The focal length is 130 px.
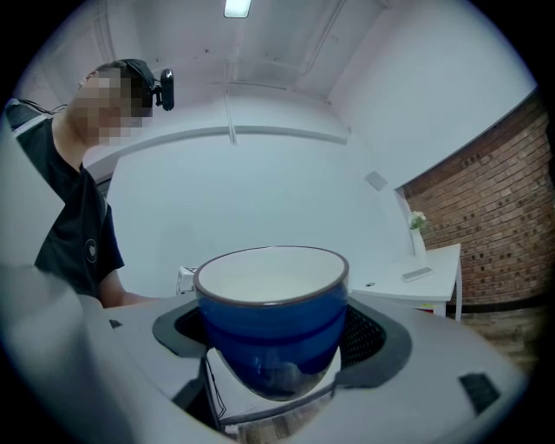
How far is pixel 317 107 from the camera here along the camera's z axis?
4.090ft

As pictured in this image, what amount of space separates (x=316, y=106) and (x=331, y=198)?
4.235ft

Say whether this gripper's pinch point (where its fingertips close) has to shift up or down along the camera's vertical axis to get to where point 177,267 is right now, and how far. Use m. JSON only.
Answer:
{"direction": "down", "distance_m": 0.189}

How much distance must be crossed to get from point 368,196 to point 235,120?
134.5 centimetres

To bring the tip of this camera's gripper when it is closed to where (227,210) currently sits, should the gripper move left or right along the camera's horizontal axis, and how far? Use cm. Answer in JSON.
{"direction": "left", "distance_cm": 29.0}

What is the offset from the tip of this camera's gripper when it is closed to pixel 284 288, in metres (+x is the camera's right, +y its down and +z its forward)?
(0.010, -0.020, -0.043)

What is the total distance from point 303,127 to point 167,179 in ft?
3.94

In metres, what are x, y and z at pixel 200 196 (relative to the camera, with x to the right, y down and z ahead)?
(-0.473, -0.166, 0.728)

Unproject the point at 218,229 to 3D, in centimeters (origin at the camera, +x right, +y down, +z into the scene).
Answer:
(-33.4, 3.4, 70.6)

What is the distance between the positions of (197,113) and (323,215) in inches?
53.68

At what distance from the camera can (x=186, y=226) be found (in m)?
0.66

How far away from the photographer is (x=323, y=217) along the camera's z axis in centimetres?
88.0

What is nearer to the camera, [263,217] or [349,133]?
[263,217]

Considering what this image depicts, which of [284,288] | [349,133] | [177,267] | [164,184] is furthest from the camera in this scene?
[349,133]

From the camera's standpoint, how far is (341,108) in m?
1.25

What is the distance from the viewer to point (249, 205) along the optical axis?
2.572 feet

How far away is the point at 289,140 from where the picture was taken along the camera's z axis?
1.02 m

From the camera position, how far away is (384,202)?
1.09 meters

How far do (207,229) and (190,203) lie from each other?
20.3cm

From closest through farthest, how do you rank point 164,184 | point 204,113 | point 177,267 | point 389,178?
point 177,267 → point 164,184 → point 204,113 → point 389,178

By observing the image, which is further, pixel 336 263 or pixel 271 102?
pixel 271 102

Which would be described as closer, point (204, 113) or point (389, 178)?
point (204, 113)

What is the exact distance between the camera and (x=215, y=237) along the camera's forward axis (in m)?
0.69

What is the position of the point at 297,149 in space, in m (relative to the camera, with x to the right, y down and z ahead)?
(0.162, -0.622, 1.008)

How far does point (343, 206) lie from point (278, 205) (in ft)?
1.72

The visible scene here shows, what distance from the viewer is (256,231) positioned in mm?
752

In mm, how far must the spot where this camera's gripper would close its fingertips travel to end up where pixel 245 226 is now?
664
